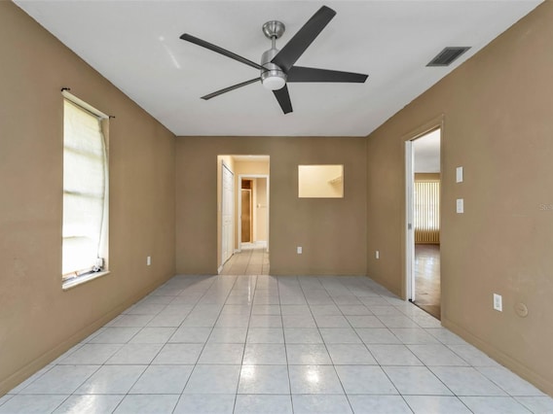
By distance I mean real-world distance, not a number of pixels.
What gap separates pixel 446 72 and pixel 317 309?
8.98ft

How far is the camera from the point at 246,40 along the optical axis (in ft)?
6.47

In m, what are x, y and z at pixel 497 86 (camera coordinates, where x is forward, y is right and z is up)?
(2.07, 1.66, 0.91)

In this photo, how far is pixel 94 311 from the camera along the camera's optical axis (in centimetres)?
237

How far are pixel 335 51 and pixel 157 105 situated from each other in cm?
221

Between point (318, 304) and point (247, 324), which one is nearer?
point (247, 324)

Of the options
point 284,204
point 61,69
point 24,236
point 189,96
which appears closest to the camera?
point 24,236

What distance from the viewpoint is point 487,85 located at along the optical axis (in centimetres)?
217

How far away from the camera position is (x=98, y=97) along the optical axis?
242cm

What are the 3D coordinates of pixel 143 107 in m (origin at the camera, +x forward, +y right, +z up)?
(3.27, -1.71, 1.28)

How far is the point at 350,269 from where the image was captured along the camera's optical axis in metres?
4.65

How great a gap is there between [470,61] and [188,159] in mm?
3929

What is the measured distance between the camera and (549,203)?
1715 millimetres

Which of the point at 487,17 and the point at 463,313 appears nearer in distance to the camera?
the point at 487,17

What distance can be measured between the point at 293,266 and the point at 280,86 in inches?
132

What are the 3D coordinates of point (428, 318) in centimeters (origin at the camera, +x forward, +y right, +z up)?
(287, 160, -118)

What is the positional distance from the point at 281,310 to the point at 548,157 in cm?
255

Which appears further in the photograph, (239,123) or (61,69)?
(239,123)

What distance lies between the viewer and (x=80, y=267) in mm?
2280

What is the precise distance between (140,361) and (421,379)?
6.57 ft

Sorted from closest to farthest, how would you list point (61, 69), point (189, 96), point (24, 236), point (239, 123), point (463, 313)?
point (24, 236) → point (61, 69) → point (463, 313) → point (189, 96) → point (239, 123)

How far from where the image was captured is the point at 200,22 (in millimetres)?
1781

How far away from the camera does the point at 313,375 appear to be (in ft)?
5.97
